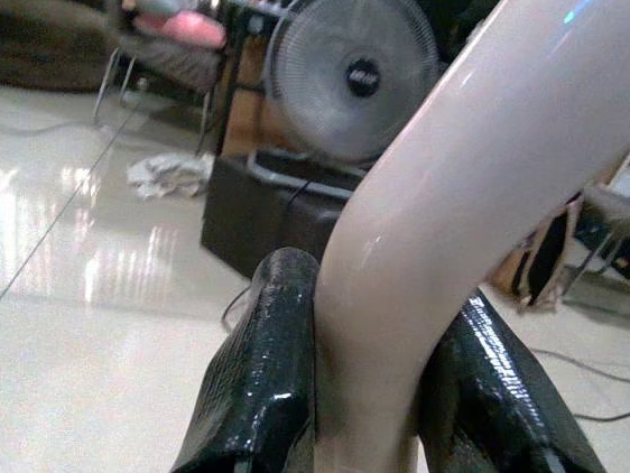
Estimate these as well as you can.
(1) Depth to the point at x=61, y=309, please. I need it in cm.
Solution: Roughly 93.4 cm.
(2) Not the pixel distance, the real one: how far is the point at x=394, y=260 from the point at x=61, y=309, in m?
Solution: Roughly 1.030 m.
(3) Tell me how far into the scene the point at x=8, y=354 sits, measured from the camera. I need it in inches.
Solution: Roughly 32.6 in.
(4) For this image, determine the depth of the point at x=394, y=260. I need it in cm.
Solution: Roughly 6.0 cm.
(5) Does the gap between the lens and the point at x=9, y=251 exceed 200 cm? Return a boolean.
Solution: False
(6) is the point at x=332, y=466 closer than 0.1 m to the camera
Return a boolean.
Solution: True
